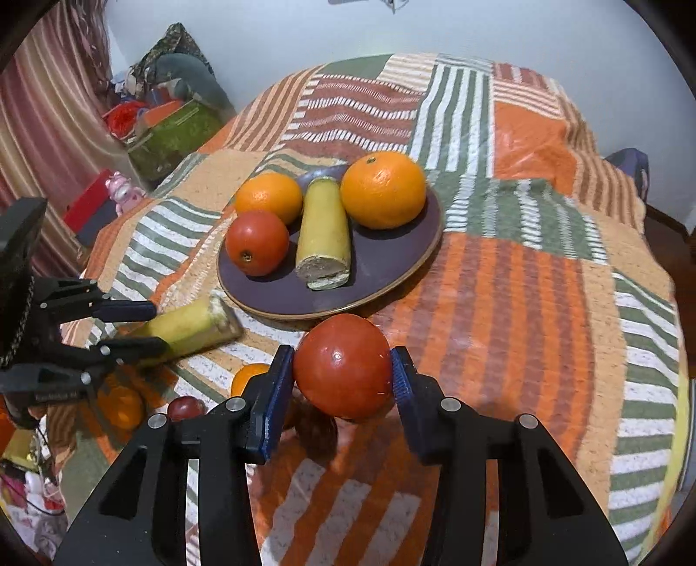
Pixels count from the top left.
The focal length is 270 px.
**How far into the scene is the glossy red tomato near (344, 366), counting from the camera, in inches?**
about 3.9 inches

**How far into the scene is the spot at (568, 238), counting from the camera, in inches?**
about 6.3 inches

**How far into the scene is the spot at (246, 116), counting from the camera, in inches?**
about 15.3 inches

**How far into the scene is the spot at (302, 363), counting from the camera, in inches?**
about 4.2 inches

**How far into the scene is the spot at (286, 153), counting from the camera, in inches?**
about 12.3 inches

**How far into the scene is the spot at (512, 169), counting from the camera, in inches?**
about 9.1 inches

